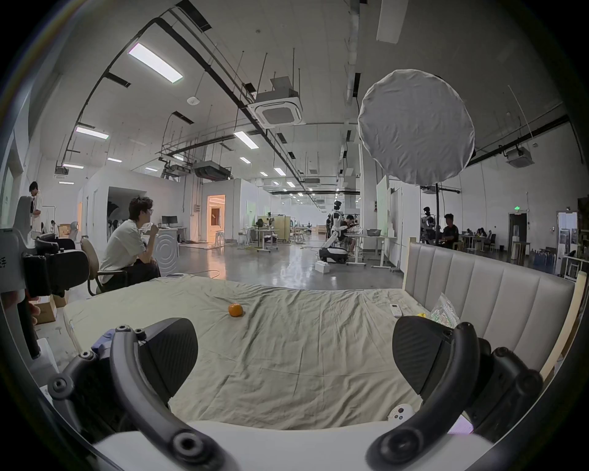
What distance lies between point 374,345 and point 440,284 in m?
0.454

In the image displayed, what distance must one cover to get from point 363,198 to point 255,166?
5.131 metres

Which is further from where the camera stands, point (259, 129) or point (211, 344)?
point (259, 129)

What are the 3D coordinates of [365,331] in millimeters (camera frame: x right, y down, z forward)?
(307, 415, 640)

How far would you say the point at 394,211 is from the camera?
3.649m

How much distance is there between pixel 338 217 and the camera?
419.7 cm

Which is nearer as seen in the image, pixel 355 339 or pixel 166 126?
pixel 355 339

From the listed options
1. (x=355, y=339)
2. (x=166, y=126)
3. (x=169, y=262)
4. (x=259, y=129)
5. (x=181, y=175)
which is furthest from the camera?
(x=181, y=175)

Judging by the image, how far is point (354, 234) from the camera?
4.408m

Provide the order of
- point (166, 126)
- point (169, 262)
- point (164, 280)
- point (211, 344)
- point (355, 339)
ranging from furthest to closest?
point (166, 126) → point (169, 262) → point (164, 280) → point (355, 339) → point (211, 344)

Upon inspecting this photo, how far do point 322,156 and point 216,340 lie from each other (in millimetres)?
8204

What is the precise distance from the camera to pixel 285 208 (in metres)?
7.509

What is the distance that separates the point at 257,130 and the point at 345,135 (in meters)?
3.664

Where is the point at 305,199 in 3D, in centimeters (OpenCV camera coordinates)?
(44.0, -154.7, 732.1)

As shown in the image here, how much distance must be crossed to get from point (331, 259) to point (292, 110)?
3.451 m

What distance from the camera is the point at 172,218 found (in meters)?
6.326

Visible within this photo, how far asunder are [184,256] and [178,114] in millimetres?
5307

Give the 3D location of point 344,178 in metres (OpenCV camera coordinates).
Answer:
(2.124, -2.471, 7.010)

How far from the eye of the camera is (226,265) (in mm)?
3840

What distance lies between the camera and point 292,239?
7.122 meters

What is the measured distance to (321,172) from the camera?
298.19 inches

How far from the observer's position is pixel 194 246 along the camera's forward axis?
20.174ft

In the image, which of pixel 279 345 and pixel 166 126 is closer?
pixel 279 345
